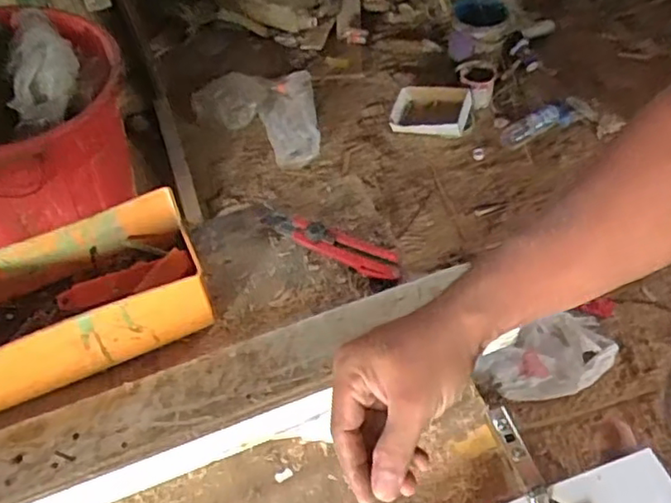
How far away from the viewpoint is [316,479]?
511mm

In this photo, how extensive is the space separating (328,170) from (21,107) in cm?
89.3

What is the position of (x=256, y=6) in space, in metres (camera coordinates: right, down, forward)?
(-0.308, -0.952, 2.438)

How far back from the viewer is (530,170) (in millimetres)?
1824

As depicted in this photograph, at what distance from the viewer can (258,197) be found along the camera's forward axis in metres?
1.914

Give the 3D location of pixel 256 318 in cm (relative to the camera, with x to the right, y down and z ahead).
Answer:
(-7.8, 6.6, 61.6)

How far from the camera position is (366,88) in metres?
2.185

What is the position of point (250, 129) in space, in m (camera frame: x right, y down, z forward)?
(-0.281, -0.403, 2.074)

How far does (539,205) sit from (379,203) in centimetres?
44.8

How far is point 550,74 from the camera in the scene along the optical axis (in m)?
2.188

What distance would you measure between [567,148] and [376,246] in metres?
1.407

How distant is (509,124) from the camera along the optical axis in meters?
1.955

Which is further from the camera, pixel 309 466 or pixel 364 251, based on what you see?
pixel 364 251

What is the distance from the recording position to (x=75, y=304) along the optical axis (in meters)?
0.610

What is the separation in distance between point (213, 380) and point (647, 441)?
109.3cm

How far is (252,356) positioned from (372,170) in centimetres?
140.7

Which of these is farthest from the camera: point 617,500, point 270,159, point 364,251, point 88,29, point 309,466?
point 270,159

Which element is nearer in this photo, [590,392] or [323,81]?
[590,392]

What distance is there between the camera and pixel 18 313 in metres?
0.642

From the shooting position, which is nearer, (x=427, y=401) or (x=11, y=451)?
(x=427, y=401)

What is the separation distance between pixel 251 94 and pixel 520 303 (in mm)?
1864

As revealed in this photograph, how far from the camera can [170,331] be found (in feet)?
1.945

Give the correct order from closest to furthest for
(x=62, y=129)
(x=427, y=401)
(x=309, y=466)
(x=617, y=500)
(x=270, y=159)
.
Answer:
1. (x=427, y=401)
2. (x=617, y=500)
3. (x=309, y=466)
4. (x=62, y=129)
5. (x=270, y=159)
